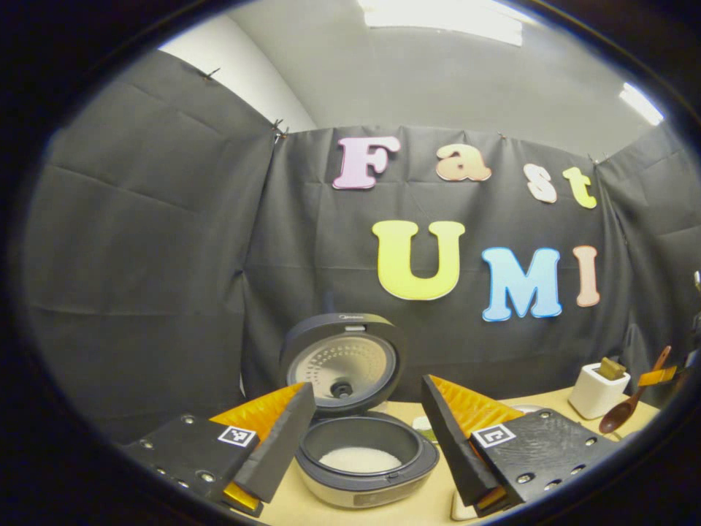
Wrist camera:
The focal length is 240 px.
Is the surface at (437, 182) nearer to the point the photo was taken from than the surface at (314, 160)?
A. Yes B. No
A
For the surface at (480, 401) and the surface at (528, 307), whose distance to the camera is larger?
A. the surface at (480, 401) B. the surface at (528, 307)
B
What's the camera's distance to the surface at (537, 286)?
A. 693 millimeters B. 379 millimeters C. 207 millimeters
A
Could you estimate how far the surface at (434, 263) is from the camera?
A. 564 millimeters B. 812 millimeters
B
distance from the surface at (480, 401) to the surface at (434, 263)?
A. 2986 millimeters B. 1200 millimeters C. 1893 millimeters D. 760 millimeters
D
What's the depth to the surface at (318, 249)?
A. 1738 millimeters B. 471 millimeters C. 245 millimeters D. 905 millimeters
D
Between the surface at (537, 286) and the surface at (528, 307), what's the distance?
A. 71 millimeters B. 50 millimeters C. 101 millimeters
C
